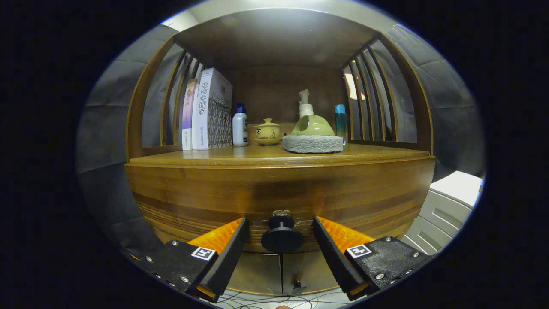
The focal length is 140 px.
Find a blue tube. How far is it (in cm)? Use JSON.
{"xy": [340, 118], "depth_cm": 38.1}
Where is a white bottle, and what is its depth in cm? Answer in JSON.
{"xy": [239, 127], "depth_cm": 35.5}
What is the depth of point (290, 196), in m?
0.137
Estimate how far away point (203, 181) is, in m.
0.135
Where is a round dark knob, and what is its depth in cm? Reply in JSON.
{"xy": [282, 235], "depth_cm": 10.9}
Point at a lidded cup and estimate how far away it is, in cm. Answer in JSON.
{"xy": [267, 130], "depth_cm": 35.9}
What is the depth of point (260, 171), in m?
0.132
